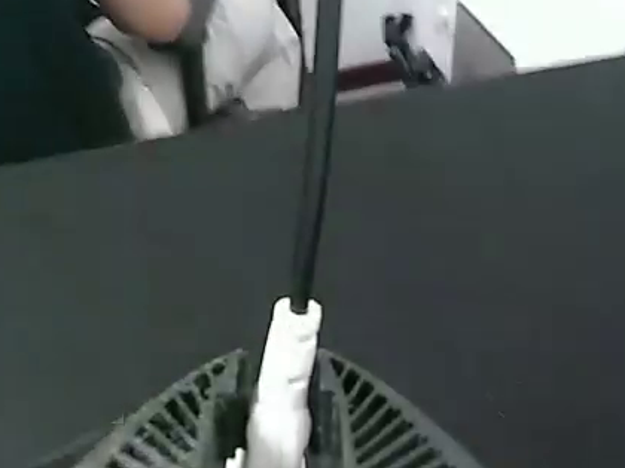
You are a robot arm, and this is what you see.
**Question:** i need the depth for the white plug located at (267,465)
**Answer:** 123mm

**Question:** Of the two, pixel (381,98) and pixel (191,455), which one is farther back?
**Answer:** Pixel (381,98)

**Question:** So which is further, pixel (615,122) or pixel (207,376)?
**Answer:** Pixel (615,122)

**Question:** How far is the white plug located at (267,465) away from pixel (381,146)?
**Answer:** 257mm

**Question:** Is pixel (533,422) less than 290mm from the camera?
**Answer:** Yes

